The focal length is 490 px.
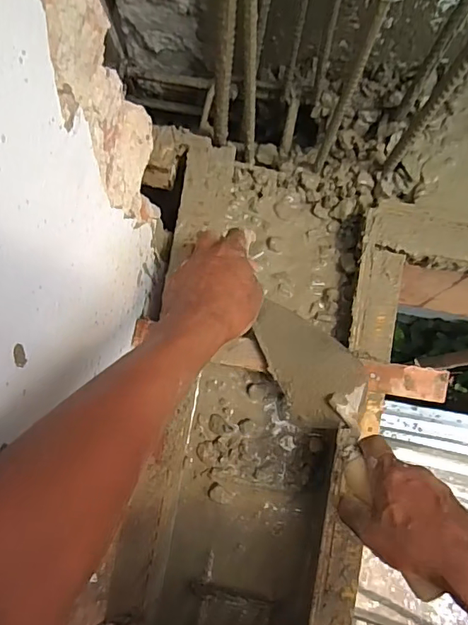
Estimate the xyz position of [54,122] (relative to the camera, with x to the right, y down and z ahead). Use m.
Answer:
(-0.105, -0.107, 0.303)

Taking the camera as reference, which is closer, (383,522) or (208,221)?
(383,522)

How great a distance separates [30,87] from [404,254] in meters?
0.431

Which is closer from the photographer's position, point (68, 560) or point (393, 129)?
point (68, 560)

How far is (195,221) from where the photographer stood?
0.580 m

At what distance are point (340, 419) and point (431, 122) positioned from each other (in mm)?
383

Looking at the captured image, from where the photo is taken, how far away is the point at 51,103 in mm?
297

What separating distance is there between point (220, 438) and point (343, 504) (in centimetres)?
19.9

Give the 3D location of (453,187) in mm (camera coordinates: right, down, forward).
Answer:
(256, -140, 608)

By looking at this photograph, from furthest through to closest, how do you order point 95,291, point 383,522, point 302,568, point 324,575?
point 302,568 → point 324,575 → point 95,291 → point 383,522

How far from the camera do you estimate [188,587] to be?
0.541 meters

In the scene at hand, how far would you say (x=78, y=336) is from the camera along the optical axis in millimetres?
385

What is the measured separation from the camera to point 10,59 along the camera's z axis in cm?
25.2

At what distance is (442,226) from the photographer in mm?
583

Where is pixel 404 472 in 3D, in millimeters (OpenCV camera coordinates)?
(136, 129, 377)

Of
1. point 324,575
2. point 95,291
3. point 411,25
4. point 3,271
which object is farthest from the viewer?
point 411,25

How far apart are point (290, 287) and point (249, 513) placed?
27.8 centimetres

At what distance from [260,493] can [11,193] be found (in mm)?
428

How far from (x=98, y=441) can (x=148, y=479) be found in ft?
0.940

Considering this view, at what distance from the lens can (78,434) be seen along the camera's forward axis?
0.801ft

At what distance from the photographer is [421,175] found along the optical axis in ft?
2.035

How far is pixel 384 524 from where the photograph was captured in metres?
0.351
